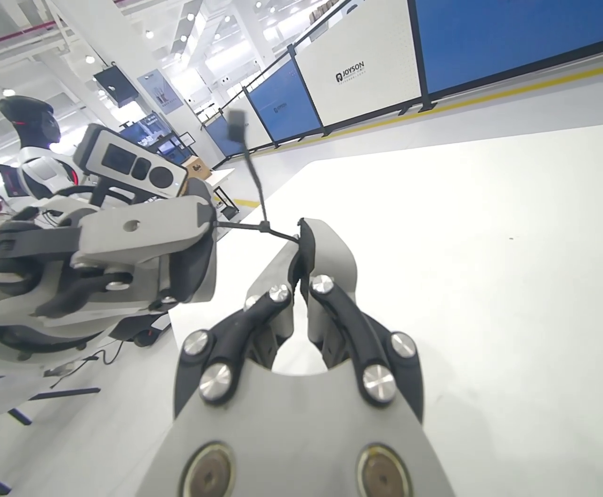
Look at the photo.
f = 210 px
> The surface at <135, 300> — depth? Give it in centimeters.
around 11.2 centimeters
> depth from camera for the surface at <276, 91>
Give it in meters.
around 3.247 meters
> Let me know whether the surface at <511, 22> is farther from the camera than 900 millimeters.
yes
